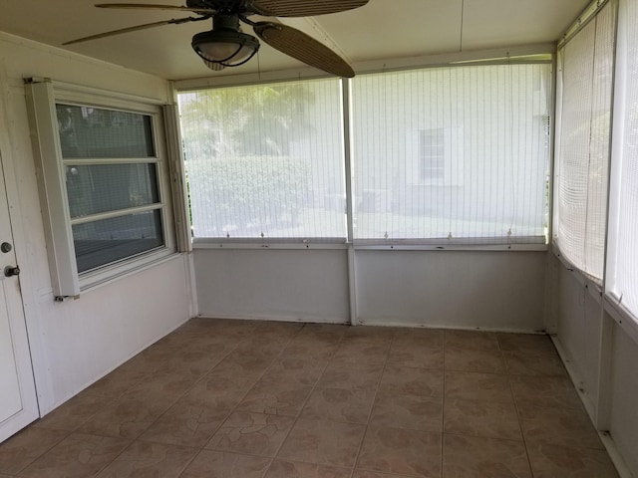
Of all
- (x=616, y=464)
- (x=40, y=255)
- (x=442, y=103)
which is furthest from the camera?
(x=442, y=103)

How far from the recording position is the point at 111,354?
348cm

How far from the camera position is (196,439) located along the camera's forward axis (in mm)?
2576

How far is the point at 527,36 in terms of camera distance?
328 cm

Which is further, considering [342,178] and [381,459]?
[342,178]

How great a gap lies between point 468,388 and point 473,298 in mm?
1104

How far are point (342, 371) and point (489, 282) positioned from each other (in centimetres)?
148

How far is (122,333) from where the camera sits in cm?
360

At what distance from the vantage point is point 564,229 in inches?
128

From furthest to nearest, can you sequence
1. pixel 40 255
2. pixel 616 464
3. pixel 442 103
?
pixel 442 103, pixel 40 255, pixel 616 464

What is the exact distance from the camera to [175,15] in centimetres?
243

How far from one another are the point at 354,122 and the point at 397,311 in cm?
165

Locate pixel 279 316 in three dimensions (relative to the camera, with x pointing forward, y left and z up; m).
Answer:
(4.41, 0.37, -0.72)

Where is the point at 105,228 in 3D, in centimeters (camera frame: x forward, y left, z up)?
(349, 158, 8)

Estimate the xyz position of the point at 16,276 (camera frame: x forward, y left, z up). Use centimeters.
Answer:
(272, 175, -22)

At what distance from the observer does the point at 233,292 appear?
4508 mm

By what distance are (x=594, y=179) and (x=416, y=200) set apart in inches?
60.2

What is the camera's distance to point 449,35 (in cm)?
316

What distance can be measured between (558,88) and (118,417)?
12.2ft

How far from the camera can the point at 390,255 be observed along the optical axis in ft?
13.3

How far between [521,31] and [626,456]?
2580mm

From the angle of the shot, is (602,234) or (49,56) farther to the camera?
(49,56)

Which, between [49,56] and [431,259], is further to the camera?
[431,259]
